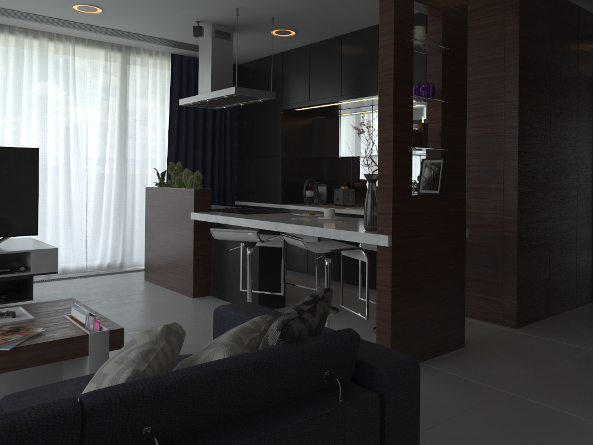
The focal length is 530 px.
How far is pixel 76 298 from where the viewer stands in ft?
15.4

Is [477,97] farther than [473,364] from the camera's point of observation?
Yes

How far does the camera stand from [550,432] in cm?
232

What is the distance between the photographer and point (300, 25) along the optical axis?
16.2ft

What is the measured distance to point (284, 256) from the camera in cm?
430

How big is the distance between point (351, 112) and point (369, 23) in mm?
1189

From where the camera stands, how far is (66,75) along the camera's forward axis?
5.48m

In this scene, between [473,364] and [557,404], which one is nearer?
[557,404]

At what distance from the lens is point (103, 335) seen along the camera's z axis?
8.28 feet

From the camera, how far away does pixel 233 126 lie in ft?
22.4

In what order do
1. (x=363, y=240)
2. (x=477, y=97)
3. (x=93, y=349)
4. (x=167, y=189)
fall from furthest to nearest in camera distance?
(x=167, y=189) > (x=477, y=97) > (x=363, y=240) > (x=93, y=349)

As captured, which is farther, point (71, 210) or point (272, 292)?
point (71, 210)

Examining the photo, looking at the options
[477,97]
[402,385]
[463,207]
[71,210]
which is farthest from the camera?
[71,210]

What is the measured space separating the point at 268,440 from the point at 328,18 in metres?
4.16

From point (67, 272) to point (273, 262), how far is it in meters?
2.68

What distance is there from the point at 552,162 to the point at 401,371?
311cm

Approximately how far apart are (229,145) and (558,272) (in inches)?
163

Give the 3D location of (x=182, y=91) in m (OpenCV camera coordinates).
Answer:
(-1.40, -1.60, 6.32)

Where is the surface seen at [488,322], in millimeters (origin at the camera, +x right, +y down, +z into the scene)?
(1439, 748, 4021)

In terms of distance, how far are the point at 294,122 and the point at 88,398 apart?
5.32 m

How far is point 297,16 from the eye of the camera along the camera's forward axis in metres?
4.68

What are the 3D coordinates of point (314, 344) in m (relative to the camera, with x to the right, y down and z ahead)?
(0.05, 0.34, 1.52)

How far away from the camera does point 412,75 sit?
2947 millimetres
